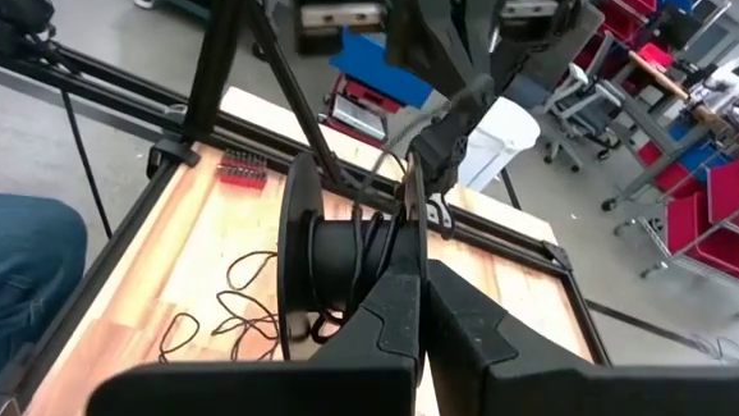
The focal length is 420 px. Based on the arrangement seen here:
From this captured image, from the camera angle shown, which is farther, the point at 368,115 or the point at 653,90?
the point at 653,90

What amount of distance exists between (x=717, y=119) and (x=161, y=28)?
354.9 cm

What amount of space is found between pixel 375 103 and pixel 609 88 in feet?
7.22

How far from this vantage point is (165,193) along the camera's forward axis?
21.06 inches

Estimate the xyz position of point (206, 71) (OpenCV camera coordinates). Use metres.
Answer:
(-0.215, -0.181, 0.548)

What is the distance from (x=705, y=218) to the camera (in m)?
2.65

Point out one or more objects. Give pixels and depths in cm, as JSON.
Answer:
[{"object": "black spool", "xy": [317, 264], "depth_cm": 12.5}]

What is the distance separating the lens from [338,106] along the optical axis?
219.2 cm

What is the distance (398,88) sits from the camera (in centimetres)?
204.3

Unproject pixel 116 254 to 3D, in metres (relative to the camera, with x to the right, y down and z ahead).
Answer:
(-0.272, 0.050, 0.452)

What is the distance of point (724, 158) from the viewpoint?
2.70 metres

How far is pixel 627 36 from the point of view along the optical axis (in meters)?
3.85

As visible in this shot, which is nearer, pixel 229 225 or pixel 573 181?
pixel 229 225

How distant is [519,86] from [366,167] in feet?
7.60

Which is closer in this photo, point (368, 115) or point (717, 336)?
point (368, 115)

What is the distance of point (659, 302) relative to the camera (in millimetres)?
2625

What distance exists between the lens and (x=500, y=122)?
1797mm

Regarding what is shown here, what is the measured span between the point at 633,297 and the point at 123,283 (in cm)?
287.3
